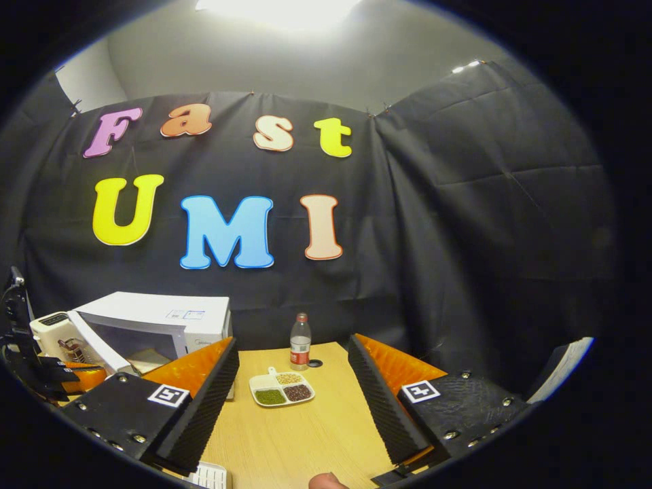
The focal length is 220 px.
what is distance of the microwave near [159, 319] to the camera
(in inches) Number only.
13.1
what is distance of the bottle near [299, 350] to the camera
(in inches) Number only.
22.3
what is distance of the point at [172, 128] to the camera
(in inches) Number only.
24.1
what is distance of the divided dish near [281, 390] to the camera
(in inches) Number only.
16.5
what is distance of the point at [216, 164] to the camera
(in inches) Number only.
27.6
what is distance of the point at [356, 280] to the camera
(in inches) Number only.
35.8
